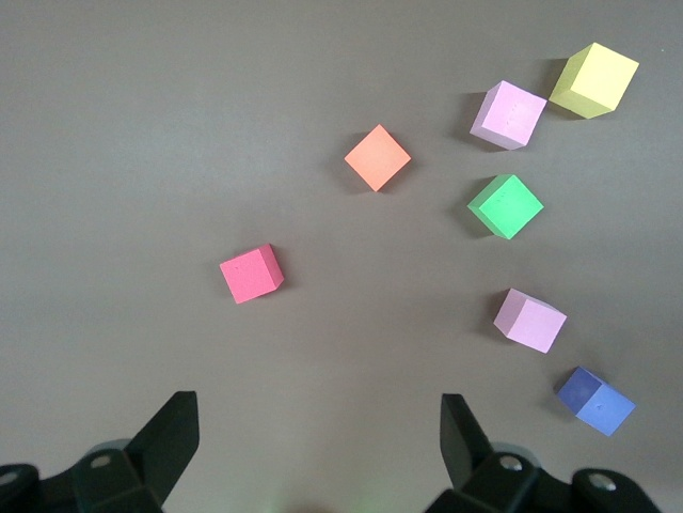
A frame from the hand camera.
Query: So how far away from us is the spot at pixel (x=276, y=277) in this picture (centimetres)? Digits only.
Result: 58.1
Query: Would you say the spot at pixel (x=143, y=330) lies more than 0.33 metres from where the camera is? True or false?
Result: True
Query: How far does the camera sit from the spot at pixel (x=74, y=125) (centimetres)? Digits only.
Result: 59.4
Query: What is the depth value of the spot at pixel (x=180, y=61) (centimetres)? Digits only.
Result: 57.6
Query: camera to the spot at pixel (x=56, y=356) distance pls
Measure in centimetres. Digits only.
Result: 65.4
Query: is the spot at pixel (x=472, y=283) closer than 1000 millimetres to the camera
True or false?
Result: True
